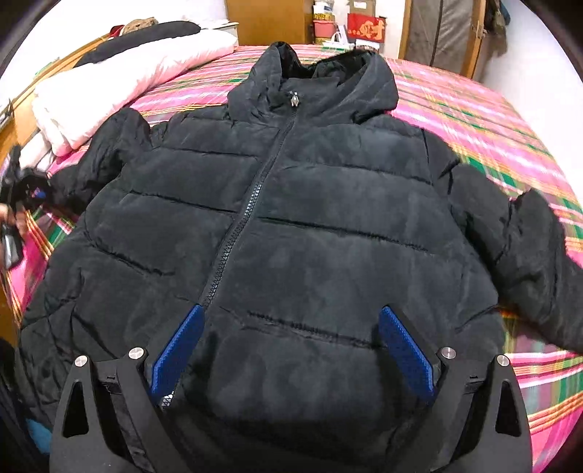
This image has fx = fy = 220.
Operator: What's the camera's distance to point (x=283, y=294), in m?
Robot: Point (x=283, y=294) sits about 0.146 m away.
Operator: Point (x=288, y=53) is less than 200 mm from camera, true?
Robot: no
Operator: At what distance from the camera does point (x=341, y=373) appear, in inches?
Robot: Depth: 4.4 in.
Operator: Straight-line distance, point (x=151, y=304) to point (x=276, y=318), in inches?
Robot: It's about 3.8 in.
